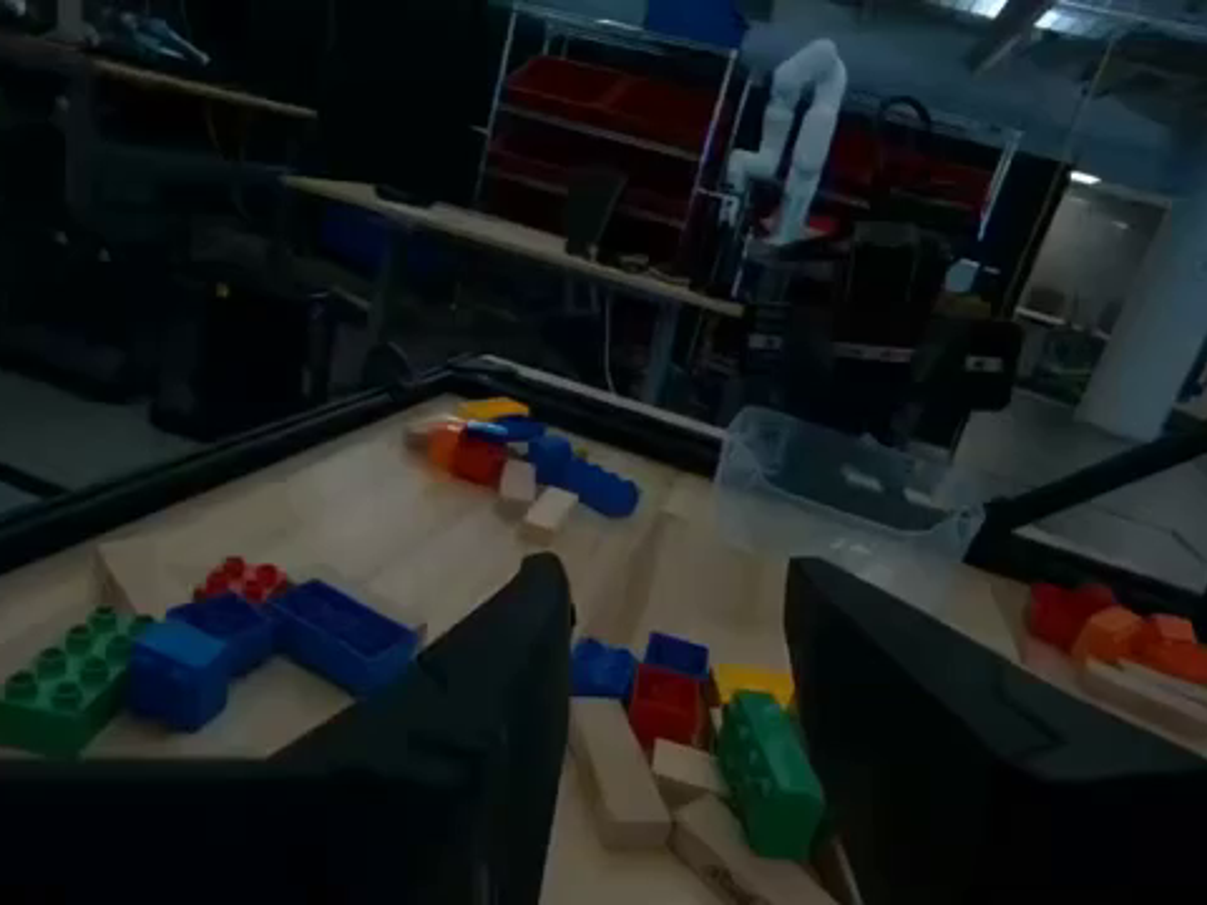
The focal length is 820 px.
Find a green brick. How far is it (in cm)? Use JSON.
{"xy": [51, 705], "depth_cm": 28.6}
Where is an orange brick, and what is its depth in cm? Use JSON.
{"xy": [1115, 627], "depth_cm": 58.8}
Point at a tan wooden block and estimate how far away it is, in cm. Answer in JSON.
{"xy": [634, 815], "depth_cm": 31.5}
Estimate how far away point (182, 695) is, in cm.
30.7
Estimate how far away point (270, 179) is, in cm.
345.3
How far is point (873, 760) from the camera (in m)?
0.080
